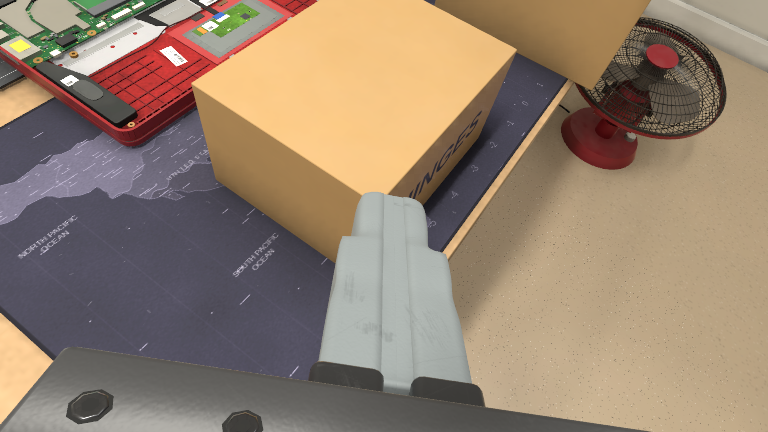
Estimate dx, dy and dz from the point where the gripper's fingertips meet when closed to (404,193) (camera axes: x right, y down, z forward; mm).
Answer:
(12, -19, 122)

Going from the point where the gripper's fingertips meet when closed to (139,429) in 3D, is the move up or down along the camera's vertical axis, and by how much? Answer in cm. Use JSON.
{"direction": "down", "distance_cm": 1.9}

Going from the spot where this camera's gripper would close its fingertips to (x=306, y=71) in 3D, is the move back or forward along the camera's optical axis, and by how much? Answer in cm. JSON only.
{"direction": "forward", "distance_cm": 13.1}

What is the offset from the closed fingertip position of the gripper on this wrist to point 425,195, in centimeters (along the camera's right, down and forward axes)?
(3.0, -2.0, 18.5)

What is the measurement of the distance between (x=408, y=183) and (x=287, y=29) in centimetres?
13.1

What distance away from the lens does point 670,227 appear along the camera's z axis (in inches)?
53.89

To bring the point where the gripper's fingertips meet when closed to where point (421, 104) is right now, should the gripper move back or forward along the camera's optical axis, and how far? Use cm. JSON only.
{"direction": "forward", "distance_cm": 12.9}

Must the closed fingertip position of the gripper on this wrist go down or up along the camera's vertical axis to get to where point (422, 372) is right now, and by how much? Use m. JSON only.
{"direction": "down", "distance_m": 0.022}

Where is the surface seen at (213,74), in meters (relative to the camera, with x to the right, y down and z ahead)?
(-0.098, -0.082, 0.273)

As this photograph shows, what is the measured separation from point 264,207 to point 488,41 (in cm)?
19.2

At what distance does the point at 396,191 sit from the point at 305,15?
5.74 inches

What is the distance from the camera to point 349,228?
0.893 feet

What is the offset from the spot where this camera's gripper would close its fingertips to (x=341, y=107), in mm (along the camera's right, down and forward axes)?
(-25, -68, 119)

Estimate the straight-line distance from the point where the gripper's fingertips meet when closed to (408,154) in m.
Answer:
0.114

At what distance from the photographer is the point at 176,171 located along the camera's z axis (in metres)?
0.340

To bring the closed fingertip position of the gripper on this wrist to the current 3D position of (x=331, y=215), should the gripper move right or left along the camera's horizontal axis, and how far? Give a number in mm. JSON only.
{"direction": "left", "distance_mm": 31}

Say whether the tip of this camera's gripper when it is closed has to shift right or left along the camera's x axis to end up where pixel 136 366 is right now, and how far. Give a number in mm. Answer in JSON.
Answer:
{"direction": "left", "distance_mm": 32}

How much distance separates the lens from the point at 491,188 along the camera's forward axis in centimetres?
37.5

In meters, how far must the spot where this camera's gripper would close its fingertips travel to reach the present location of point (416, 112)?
0.143

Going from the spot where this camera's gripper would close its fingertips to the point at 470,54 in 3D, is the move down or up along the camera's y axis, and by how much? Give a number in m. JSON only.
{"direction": "up", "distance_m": 0.113}
